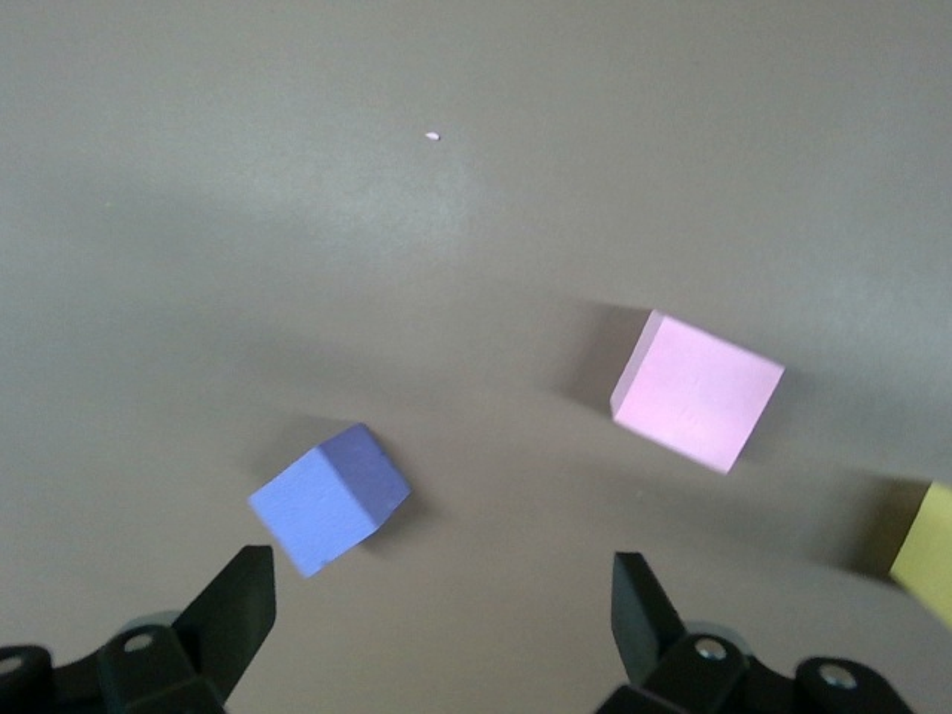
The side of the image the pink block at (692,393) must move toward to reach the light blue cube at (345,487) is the left.
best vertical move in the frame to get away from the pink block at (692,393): down
